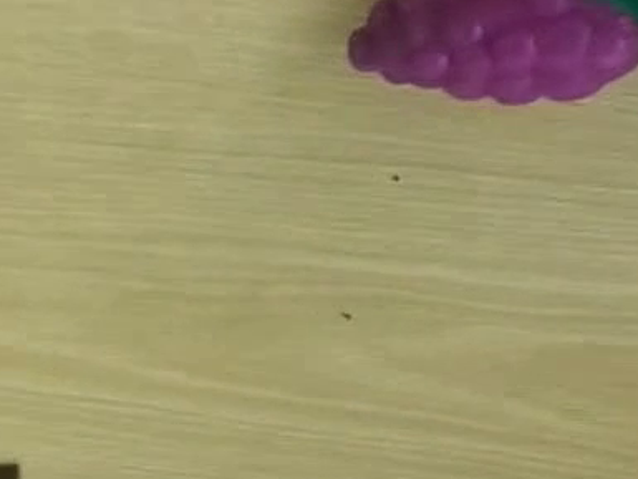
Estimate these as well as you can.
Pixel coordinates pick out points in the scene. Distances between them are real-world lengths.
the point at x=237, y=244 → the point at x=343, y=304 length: 0.047 m.
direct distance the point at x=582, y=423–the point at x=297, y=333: 0.119 m.
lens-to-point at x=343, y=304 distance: 0.437 m.
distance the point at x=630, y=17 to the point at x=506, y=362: 0.175 m.
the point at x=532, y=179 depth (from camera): 0.400 m.
